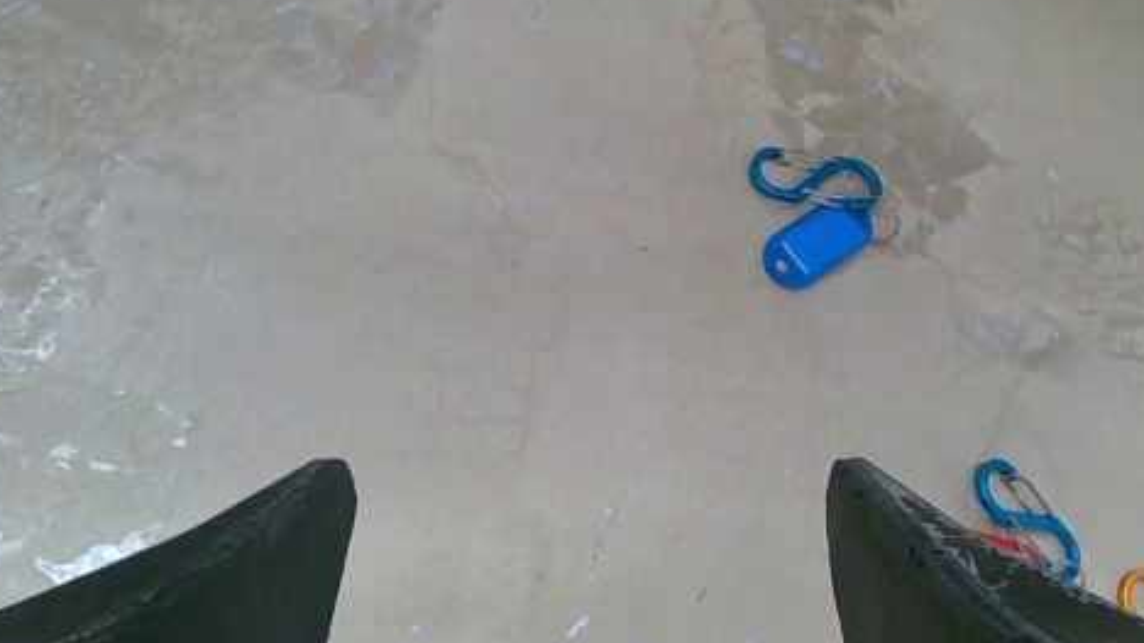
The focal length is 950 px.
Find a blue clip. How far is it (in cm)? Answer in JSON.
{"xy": [820, 167], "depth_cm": 35.9}
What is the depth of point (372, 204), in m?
0.307
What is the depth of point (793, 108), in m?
0.366
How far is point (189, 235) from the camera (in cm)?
28.8
